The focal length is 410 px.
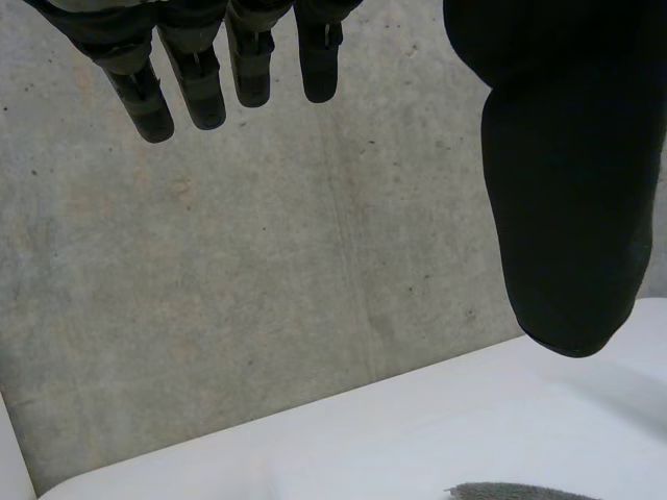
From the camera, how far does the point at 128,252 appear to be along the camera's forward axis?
63.4 centimetres

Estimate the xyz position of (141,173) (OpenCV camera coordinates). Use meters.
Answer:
(-0.298, -0.123, 0.627)

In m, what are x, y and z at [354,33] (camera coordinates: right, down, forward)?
(0.034, -0.369, 0.683)

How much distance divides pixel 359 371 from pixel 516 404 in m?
0.265

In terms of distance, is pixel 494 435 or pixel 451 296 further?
pixel 451 296

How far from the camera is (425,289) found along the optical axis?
2.498ft

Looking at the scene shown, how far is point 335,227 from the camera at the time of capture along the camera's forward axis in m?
0.709

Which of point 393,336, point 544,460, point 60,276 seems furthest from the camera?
point 393,336

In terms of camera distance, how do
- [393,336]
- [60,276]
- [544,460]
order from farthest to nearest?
[393,336] > [60,276] > [544,460]

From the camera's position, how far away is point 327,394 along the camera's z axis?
732 millimetres

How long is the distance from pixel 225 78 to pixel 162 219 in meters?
0.242

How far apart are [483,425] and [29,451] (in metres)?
0.689

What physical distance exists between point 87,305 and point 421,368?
581 millimetres

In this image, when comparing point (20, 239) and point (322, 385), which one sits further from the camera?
point (322, 385)

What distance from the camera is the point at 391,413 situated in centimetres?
65.6

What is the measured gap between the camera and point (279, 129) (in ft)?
2.196

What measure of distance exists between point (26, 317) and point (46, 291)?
0.157 ft

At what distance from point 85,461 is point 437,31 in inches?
36.60

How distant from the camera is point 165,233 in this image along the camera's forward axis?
64.4 cm

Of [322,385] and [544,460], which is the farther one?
[322,385]

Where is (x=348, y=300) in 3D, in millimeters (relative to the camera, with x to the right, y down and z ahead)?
(25, 84, 727)

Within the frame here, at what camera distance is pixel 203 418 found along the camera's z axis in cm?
68.5

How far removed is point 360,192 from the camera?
0.713 meters
